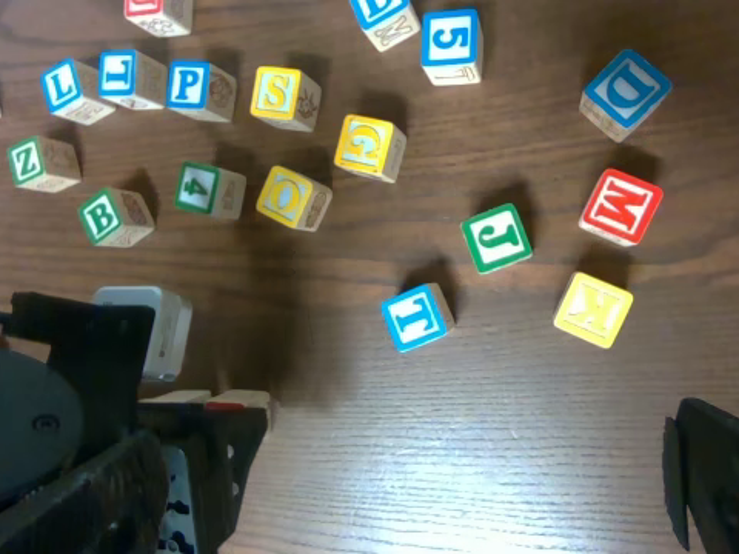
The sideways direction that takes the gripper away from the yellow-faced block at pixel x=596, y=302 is left.
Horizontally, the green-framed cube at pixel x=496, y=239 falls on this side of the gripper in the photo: right
